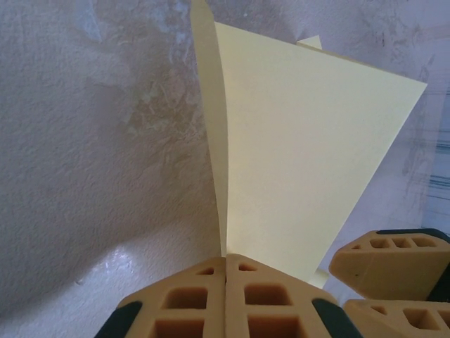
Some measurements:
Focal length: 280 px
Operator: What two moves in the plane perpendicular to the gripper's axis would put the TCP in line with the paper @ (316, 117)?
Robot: Right by 5.0 cm / up by 3.1 cm
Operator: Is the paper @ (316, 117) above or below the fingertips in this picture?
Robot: Above
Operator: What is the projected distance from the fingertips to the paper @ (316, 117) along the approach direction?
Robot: 7.7 cm
